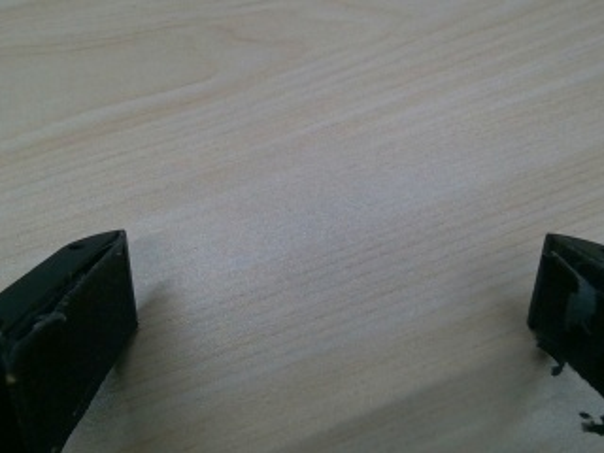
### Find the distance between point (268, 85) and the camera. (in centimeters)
Depth: 12.9 centimeters.

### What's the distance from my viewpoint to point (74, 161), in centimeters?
Close to 11.6 centimeters.

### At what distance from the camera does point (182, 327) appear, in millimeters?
About 97 millimeters from the camera.

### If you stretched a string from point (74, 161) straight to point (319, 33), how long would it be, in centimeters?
My estimate is 8.9 centimeters.

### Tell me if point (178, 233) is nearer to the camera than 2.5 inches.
no

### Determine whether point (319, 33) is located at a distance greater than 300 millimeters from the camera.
no

